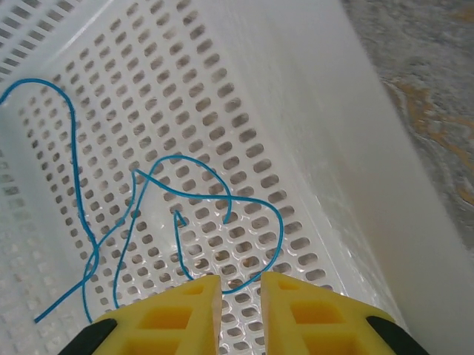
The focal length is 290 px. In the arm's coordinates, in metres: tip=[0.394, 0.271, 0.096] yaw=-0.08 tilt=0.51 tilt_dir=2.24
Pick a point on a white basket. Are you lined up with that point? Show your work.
White basket: pixel (195, 78)
Where the gripper would land: (286, 232)
Offset right in the image ≈ -0.052 m
Offset up in the image ≈ 0.088 m
Image right, in the arm's axes = (cos(yaw), sin(yaw)) = (cos(-0.08), sin(-0.08)) = (0.997, -0.080)
Image up, in the arm's axes = (-sin(yaw), cos(yaw)) = (0.080, 0.997)
Move = offset right * image right + offset up * image up = -0.052 * (0.997, -0.080) + 0.088 * (0.080, 0.997) = (-0.045, 0.092) m
New position = tip + move = (0.394, 0.271) + (-0.045, 0.092) = (0.349, 0.363) m
Distance to move = sqrt((-0.045)^2 + 0.092^2) = 0.102 m
Lined up (within 0.02 m)? 0.102 >= 0.02, so no
